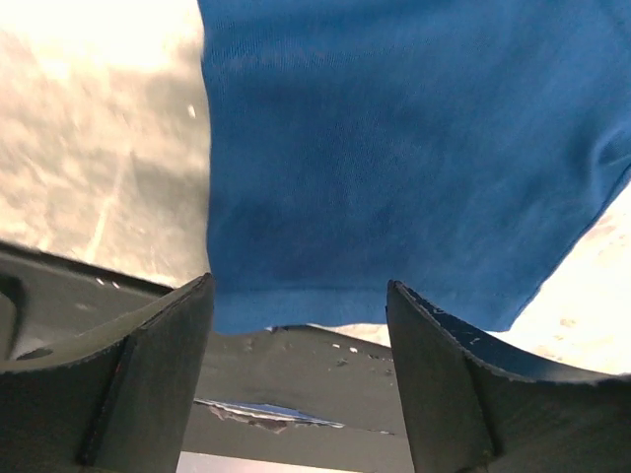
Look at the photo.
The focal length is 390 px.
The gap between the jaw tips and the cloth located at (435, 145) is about 7.7 centimeters.
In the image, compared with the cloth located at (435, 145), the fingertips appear lower.
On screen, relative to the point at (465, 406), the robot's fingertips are higher.
